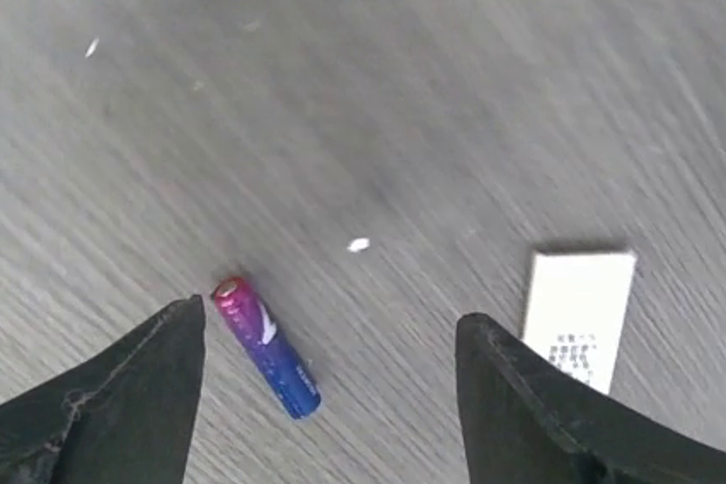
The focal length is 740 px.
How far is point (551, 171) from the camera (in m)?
0.195
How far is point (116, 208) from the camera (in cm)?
18.3
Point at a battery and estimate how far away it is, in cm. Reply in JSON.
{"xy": [249, 321], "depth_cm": 19.1}
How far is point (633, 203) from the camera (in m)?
0.202
